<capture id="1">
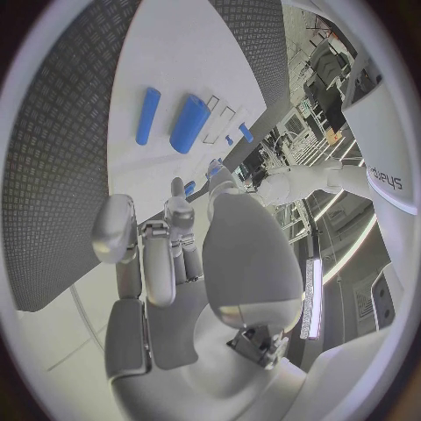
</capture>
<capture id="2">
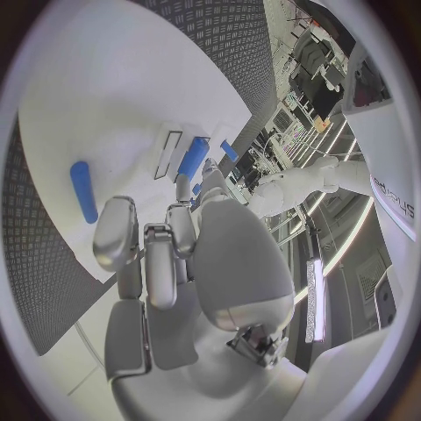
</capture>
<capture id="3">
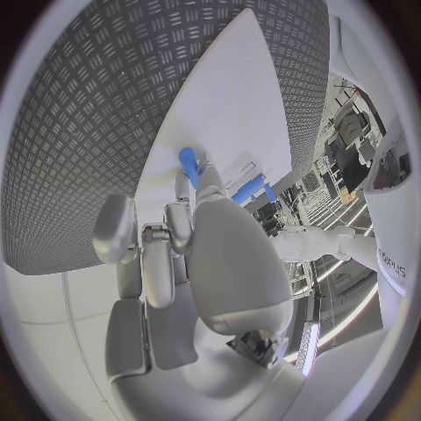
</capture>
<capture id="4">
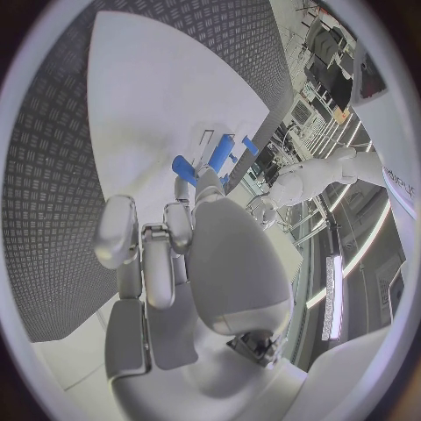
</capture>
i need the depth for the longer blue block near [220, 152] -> 17.4cm
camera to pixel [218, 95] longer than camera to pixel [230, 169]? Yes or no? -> No
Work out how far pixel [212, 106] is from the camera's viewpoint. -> 12.6cm
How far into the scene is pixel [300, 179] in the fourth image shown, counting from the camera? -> 31.2cm
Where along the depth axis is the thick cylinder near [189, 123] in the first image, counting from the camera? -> 12.8cm
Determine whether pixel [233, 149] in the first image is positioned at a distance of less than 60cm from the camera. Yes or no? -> Yes
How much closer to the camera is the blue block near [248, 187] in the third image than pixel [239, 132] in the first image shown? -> 12.4cm
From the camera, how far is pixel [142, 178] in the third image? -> 11.2cm
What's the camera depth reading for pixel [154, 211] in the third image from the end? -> 21.7cm
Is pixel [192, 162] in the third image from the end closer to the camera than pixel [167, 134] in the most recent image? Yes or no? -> No
